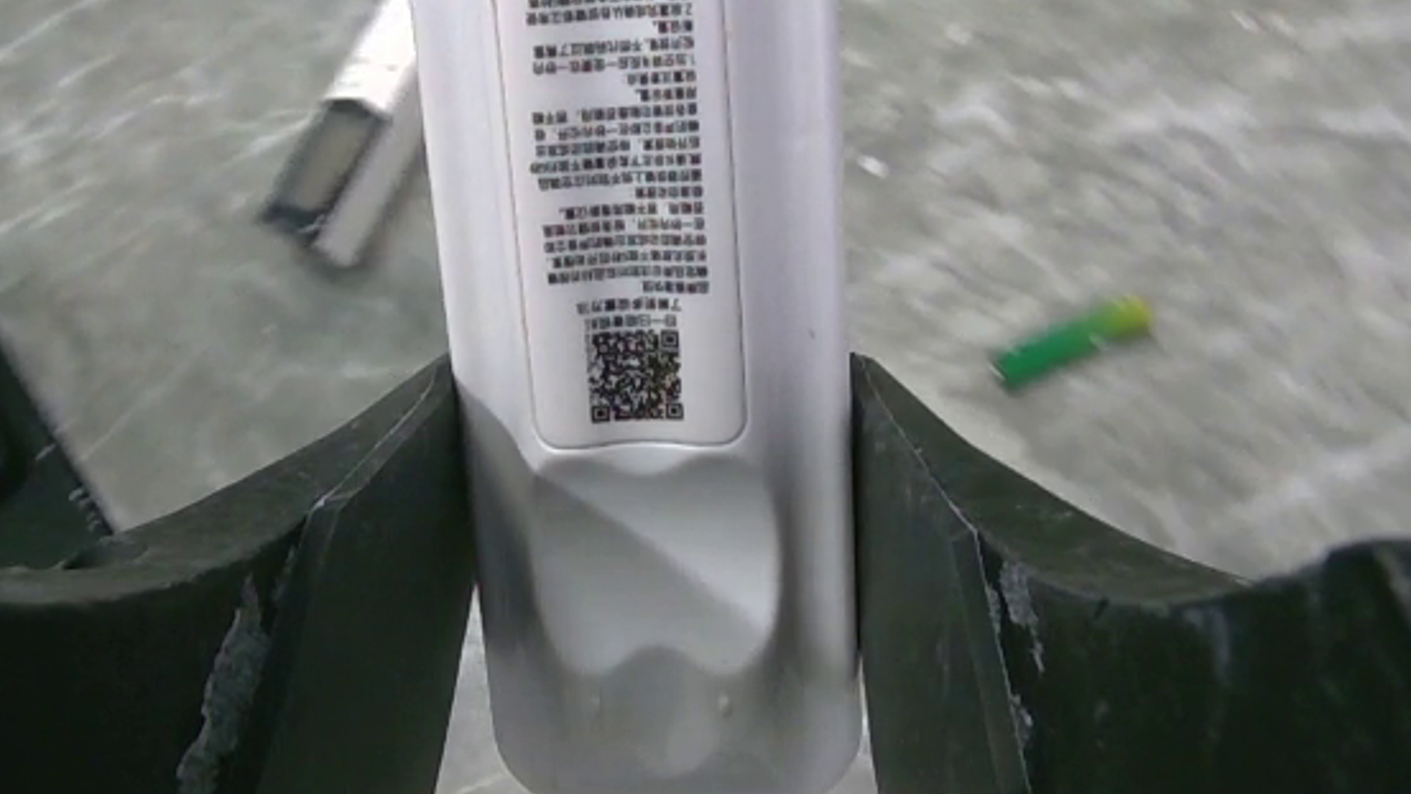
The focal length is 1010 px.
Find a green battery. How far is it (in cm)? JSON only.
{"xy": [1121, 320], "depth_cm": 27.1}
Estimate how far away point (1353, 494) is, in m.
0.24
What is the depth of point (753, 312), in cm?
11.2
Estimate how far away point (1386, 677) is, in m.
0.03
